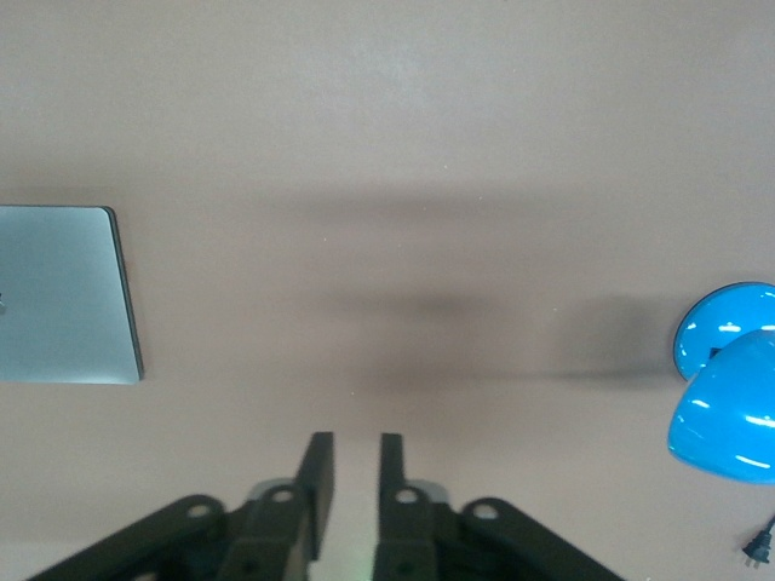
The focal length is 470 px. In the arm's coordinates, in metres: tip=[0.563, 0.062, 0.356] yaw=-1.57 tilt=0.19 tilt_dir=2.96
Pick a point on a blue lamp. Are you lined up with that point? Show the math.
Blue lamp: at (722, 429)
Spot straight below the gripper: (388, 247)
Error right in the picture ≈ 0.233 m
Error up in the picture ≈ -0.080 m
Picture right, in the arm's axes = (cos(yaw), sin(yaw)) = (cos(-1.57), sin(-1.57)) = (0.001, -1.000)
Picture up, in the arm's axes = (-sin(yaw), cos(yaw)) = (1.000, 0.001)
Move = error right × picture right + error up × picture up = 0.233 × (0.001, -1.000) + (-0.080) × (1.000, 0.001) = (-0.080, -0.233) m
New position = tip + move = (0.563, 0.062) + (-0.080, -0.233) = (0.483, -0.171) m
Length of the move = √((-0.080)² + (-0.233)²) = 0.246 m
Lined up (within 0.02 m)? 0.246 ≥ 0.02, so no
